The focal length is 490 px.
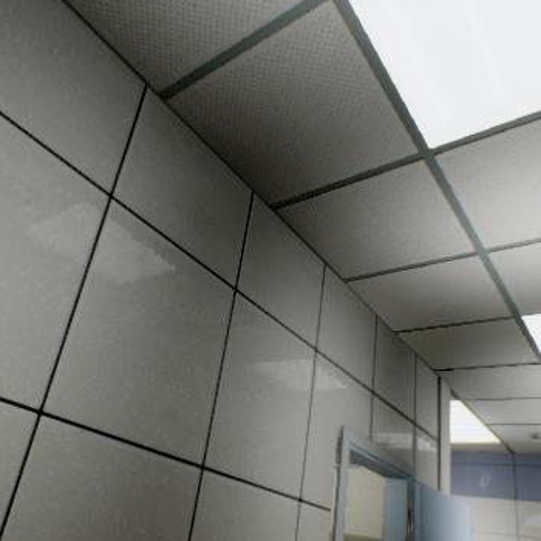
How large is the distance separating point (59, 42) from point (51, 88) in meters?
0.24

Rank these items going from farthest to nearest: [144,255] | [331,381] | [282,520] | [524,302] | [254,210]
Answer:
[524,302], [331,381], [254,210], [282,520], [144,255]

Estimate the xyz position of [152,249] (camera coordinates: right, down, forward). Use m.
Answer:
(-0.58, -0.09, 2.36)

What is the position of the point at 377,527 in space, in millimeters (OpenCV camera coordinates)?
(1107, 2700, 5032)

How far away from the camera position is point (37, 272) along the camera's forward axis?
1828mm

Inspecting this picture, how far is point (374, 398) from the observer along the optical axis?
4.08m

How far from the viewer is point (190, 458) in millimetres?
2268

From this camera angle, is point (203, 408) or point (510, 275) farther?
point (510, 275)

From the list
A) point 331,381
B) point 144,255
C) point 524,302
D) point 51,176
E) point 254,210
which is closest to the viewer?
point 51,176

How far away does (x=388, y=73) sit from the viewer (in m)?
2.37

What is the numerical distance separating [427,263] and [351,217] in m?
0.75

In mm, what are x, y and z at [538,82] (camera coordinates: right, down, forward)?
(1121, -778, 2346)

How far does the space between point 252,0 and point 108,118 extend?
0.79m

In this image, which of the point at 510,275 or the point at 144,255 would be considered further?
the point at 510,275

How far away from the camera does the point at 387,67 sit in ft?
7.71

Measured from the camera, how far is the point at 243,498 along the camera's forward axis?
2.51 meters

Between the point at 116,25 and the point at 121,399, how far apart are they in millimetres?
1663

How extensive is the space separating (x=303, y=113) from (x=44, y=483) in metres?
2.06

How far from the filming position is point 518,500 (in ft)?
24.1

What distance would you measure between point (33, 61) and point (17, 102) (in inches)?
8.7

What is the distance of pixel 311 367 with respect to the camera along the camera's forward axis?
3350 mm

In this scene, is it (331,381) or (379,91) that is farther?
(331,381)

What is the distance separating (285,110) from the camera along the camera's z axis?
2.60 metres
